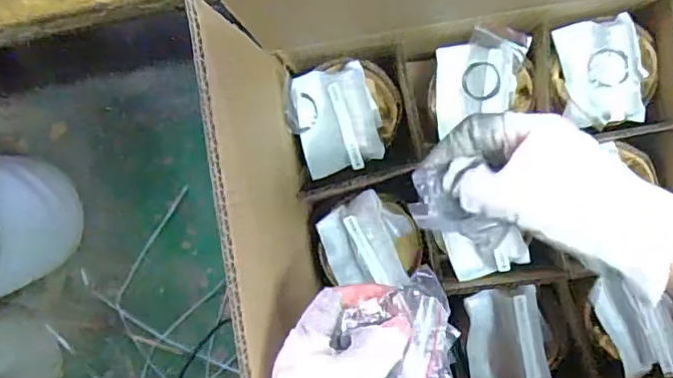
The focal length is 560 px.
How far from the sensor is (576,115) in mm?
485

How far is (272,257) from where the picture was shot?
38.3cm

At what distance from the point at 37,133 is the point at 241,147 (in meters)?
1.022

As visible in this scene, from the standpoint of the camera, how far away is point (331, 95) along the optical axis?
19.73 inches

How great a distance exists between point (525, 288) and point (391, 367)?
0.248 m

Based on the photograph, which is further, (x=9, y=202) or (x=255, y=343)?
(x=9, y=202)

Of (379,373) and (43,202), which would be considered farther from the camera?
(43,202)

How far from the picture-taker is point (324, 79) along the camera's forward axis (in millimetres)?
505

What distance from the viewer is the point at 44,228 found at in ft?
4.052

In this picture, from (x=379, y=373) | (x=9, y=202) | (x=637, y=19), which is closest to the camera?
(x=379, y=373)

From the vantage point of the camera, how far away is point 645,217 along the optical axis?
0.910 feet

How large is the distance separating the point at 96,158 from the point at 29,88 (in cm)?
19.8

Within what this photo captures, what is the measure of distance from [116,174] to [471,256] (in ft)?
3.284

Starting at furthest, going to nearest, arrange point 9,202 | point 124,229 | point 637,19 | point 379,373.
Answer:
point 124,229
point 9,202
point 637,19
point 379,373

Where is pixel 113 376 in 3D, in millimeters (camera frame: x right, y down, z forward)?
(-487, 409, 1262)

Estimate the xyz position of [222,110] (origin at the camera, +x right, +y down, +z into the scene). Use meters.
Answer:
(-0.063, -0.043, 0.312)

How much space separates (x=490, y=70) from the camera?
489mm

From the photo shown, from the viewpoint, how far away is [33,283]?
1.229 metres

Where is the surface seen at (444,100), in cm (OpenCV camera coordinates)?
(9.7, -7.9, 50.1)

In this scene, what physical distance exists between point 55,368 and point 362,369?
1214 mm

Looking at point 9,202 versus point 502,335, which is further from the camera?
point 9,202

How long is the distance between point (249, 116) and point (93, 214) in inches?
41.34

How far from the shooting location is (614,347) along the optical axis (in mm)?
493
